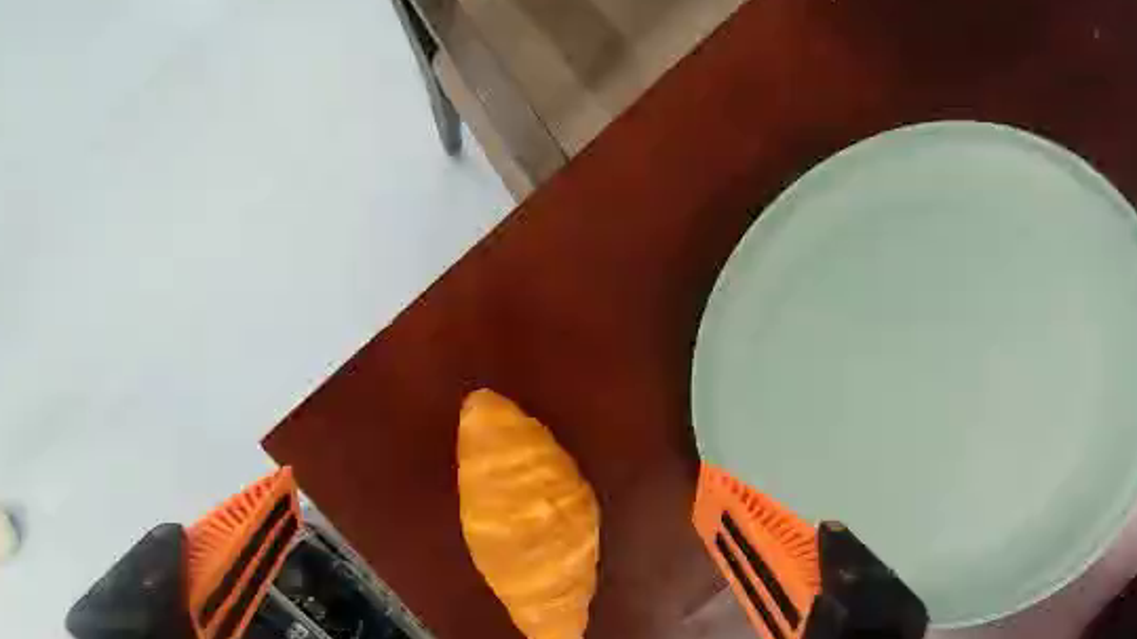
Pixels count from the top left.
Tell me if the croissant would slide into a 3 cm opening without touching the sides.
[A] Yes
[B] No
Answer:
[B] No
What's the distance between the croissant at pixel x=526, y=500 and the green plate at pixel x=924, y=357?
[A] 5.9 cm
[B] 11.4 cm
[C] 3.0 cm
[D] 22.2 cm
Answer:
[D] 22.2 cm
Depth to the croissant, please.
[A] 23.9 cm
[B] 53.1 cm
[C] 35.6 cm
Answer:
[A] 23.9 cm
